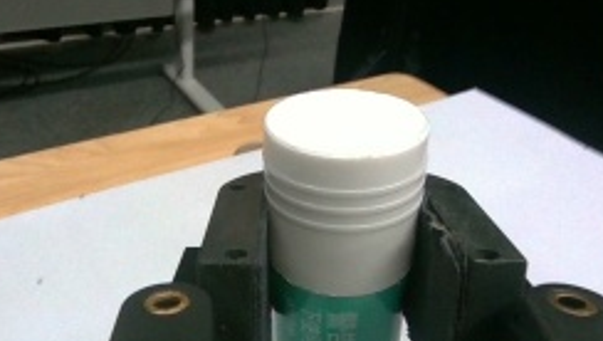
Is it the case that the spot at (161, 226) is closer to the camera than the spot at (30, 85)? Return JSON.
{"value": true}
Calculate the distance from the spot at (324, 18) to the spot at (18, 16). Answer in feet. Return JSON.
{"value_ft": 5.1}
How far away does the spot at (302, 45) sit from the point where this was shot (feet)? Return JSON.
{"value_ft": 7.7}
